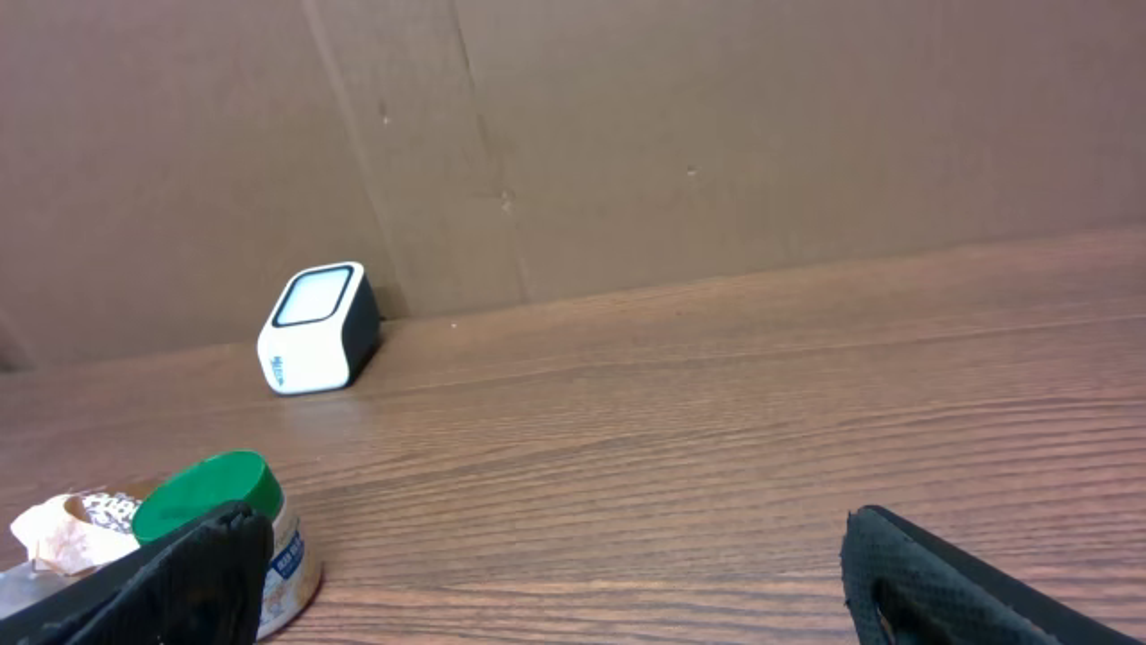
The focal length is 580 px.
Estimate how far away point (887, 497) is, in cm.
31.4
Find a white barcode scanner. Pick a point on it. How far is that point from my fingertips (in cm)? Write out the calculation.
Where the fingertips would meet: pixel (566, 533), depth: about 9.5 cm
White barcode scanner: pixel (319, 337), depth: about 54.3 cm
Ahead = object depth - fingertip depth = 54.3 - 9.5 = 44.8 cm
Right of the fingertips: about -23.2 cm
Down from the fingertips: about -1.8 cm
Straight-line distance = sqrt(ahead^2 + right^2 + down^2) = sqrt(44.8^2 + (-23.2)^2 + (-1.8)^2) = 50.5 cm
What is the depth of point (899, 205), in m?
0.557
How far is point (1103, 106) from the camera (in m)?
0.496
